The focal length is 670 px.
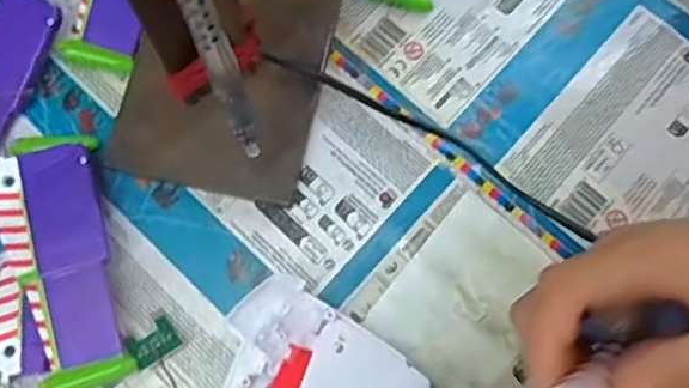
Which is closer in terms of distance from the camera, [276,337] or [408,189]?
[276,337]

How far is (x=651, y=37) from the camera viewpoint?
383 millimetres

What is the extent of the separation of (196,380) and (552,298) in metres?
0.19

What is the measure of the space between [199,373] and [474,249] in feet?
0.50

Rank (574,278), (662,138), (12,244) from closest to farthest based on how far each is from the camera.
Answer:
(574,278) < (12,244) < (662,138)

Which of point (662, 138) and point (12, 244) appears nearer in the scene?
point (12, 244)

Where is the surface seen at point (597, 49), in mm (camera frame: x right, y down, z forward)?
(144, -83, 383)

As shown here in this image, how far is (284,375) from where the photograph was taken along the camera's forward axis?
0.32m

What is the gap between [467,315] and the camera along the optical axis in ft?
1.14

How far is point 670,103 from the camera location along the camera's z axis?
0.37 metres

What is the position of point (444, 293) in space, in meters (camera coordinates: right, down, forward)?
(0.051, 0.051, 0.351)

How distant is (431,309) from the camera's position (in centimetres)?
35.0

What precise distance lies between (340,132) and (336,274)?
0.08 m

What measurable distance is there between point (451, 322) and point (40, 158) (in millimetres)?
223

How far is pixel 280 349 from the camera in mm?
329

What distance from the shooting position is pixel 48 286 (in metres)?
0.33

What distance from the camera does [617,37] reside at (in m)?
0.38

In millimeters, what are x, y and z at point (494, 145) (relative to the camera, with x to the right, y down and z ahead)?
(81, -27, 367)

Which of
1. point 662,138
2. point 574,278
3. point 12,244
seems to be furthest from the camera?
point 662,138

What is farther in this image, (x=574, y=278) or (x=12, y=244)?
(x=12, y=244)

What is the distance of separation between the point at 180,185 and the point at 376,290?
0.12 metres

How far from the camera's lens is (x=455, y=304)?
1.147 ft

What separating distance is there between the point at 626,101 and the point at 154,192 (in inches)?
10.34
